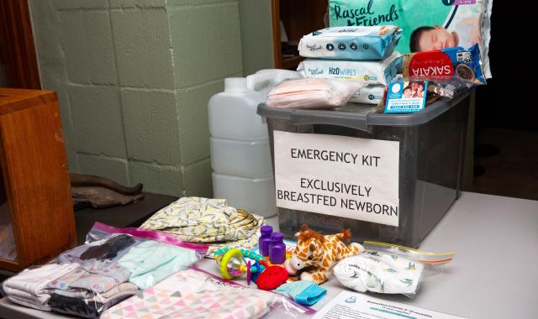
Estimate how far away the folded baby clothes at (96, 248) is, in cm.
129.9
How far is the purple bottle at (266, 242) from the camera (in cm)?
129.5
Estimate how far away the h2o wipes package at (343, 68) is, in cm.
135.0
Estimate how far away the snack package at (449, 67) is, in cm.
134.9
